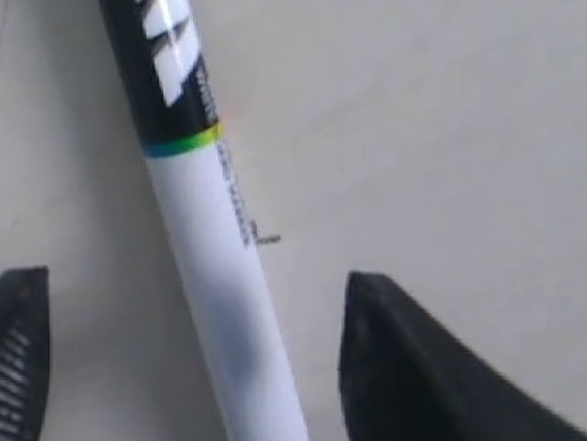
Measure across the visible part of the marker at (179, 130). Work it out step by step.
Actual size ~ 1.4 cm
Edges: (140, 142), (219, 118)
Size in the image = sqrt((219 - 140)**2 + (142 - 118)**2) = 83 px
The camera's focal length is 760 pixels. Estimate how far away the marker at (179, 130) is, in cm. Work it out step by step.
Distance from the camera = focal length * actual size / size in the image = 760 * 1.4 / 83 = 12.8 cm
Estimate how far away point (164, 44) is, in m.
0.124
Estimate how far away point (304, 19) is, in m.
0.138
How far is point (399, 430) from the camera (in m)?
0.093
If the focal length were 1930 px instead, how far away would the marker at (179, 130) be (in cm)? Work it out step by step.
Distance from the camera = focal length * actual size / size in the image = 1930 * 1.4 / 83 = 32.6 cm
